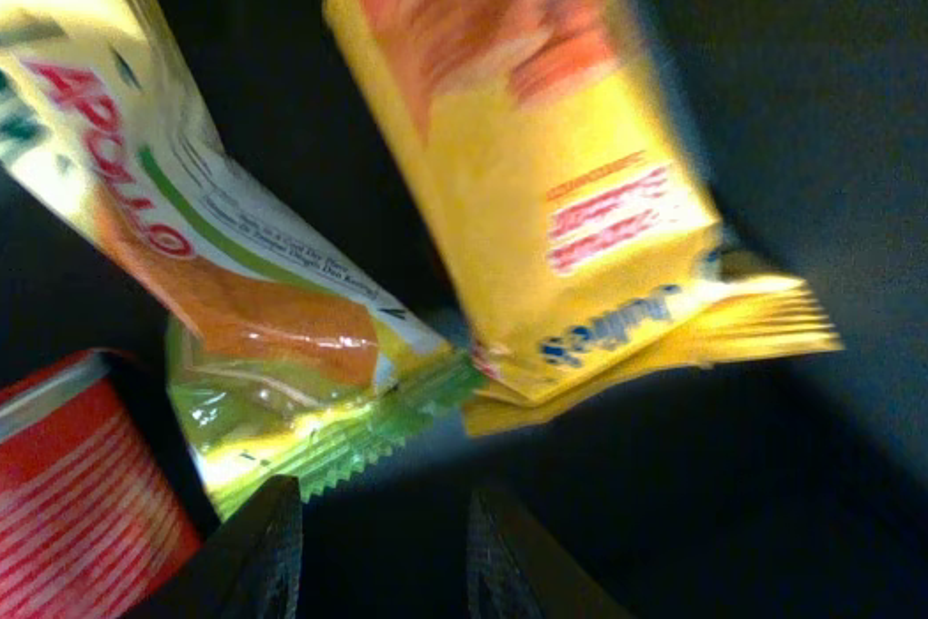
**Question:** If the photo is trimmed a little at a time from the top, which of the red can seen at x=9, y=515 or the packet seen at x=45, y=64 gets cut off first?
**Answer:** the packet

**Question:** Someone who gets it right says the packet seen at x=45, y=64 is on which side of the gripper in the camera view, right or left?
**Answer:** left

